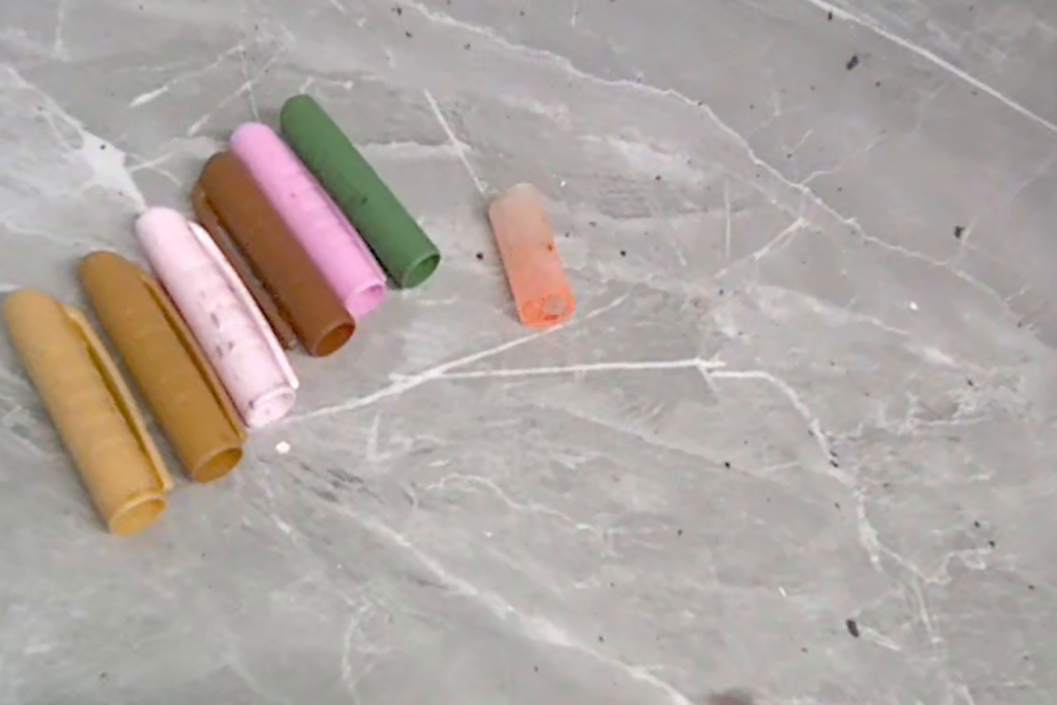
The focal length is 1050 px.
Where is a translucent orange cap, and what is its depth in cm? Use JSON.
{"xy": [530, 254], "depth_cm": 28.6}
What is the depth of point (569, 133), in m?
0.334
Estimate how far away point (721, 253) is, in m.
0.328
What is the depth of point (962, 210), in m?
0.376
